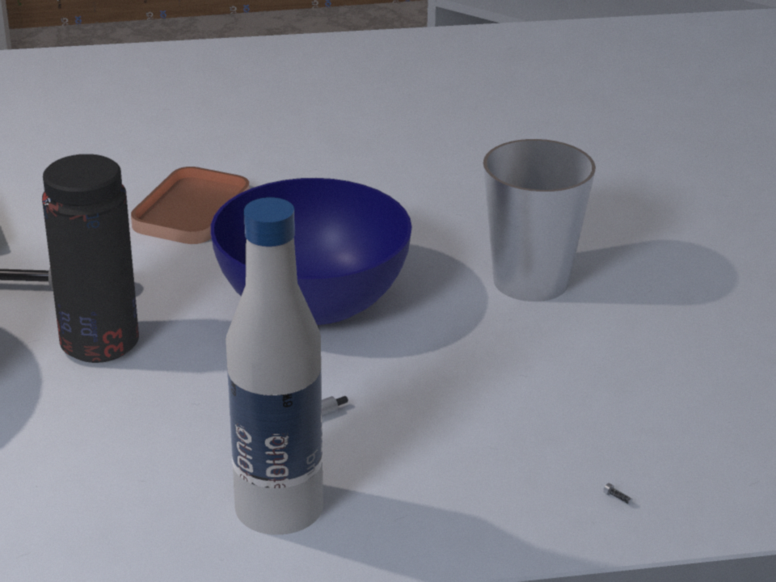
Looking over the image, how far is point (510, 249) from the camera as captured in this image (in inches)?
49.79

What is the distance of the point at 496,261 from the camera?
4.224 feet

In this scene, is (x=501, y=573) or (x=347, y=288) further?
(x=347, y=288)

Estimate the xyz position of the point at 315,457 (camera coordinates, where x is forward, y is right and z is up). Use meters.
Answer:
(1.031, -0.047, -0.109)

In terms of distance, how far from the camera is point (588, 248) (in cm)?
136.3

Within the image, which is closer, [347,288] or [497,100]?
[347,288]

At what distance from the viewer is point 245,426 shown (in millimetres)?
1005

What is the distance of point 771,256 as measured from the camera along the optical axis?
1355mm

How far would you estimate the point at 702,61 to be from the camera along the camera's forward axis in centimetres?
169.4

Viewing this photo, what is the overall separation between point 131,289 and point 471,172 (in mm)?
408

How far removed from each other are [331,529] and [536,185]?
0.392 m

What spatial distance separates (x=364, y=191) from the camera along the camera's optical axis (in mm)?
1306

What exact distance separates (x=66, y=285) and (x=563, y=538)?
412 millimetres

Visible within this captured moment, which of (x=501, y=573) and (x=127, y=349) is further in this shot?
(x=127, y=349)

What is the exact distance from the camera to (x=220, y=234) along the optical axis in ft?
4.159

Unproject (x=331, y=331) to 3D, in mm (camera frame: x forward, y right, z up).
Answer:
(1250, -45, -32)

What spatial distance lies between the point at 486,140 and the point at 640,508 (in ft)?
1.810
